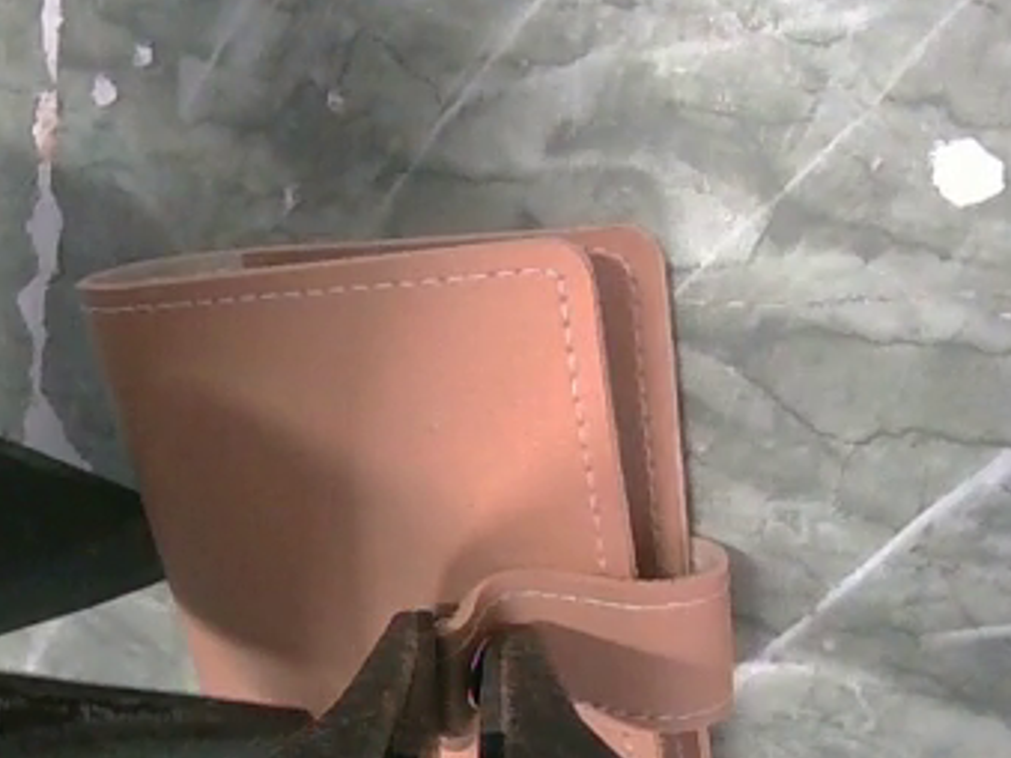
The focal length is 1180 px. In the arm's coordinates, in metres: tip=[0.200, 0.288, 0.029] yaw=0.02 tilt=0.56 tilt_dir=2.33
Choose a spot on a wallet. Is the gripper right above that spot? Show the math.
Wallet: at (374, 431)
Spot straight below the gripper: (552, 560)
Error right in the picture ~ -0.017 m
Error up in the picture ~ 0.024 m
Picture right, in the arm's axes = (cos(yaw), sin(yaw)) = (cos(0.02), sin(0.02)) = (1.000, 0.020)
Picture up, in the arm's axes = (-sin(yaw), cos(yaw)) = (-0.020, 1.000)
Move = error right * picture right + error up * picture up = -0.017 * (1.000, 0.020) + 0.024 * (-0.020, 1.000) = (-0.017, 0.024) m
New position = tip + move = (0.200, 0.288) + (-0.017, 0.024) = (0.183, 0.312) m
Length of the move = sqrt((-0.017)**2 + 0.024**2) = 0.029 m
Lined up (within 0.02 m)? 0.029 >= 0.02, so no
